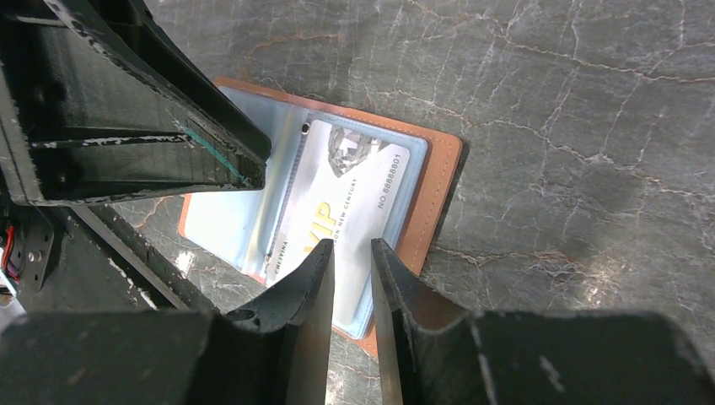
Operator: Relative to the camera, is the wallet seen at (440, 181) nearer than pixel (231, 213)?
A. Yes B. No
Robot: A
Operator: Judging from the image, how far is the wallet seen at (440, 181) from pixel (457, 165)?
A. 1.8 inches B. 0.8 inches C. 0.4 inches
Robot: C
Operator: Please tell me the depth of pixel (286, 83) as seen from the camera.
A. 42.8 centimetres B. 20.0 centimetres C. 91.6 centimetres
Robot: B
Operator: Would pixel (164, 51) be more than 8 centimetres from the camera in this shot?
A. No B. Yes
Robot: B
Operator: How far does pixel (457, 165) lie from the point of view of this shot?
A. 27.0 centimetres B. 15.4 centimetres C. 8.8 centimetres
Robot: B
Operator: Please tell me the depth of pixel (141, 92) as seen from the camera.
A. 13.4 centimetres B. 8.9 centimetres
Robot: A
